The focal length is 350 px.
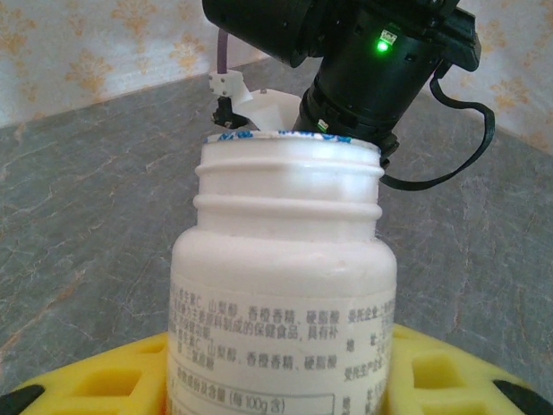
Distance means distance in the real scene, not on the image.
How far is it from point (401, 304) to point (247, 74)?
43.3 centimetres

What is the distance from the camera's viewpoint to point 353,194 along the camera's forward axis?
0.062m

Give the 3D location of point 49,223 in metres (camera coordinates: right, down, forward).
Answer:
(-0.202, 0.014, 0.307)

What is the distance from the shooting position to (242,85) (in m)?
0.268

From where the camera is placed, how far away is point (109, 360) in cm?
7.0

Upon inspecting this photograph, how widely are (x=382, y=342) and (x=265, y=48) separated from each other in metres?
0.178

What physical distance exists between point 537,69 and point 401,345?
0.630 metres

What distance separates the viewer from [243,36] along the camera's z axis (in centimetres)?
19.8

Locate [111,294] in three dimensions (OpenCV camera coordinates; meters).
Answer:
(-0.127, 0.067, 0.266)

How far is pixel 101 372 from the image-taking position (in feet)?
0.221

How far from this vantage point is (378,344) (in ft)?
0.202

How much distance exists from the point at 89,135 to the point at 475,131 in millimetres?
537

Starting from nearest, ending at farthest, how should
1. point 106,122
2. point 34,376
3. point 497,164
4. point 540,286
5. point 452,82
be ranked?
point 34,376 < point 540,286 < point 106,122 < point 497,164 < point 452,82

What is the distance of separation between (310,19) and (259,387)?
17.7cm

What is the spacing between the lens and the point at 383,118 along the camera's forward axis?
0.197 meters

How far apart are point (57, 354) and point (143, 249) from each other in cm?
10.0

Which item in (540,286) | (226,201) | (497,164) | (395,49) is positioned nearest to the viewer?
(226,201)

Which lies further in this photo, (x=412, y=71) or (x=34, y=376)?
(x=34, y=376)

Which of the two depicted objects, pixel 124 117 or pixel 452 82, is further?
pixel 452 82

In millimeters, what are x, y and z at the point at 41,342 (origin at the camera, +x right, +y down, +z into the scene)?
(-160, 92, 234)

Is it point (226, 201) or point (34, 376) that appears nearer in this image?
point (226, 201)

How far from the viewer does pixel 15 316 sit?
244mm

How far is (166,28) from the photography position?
0.477 m
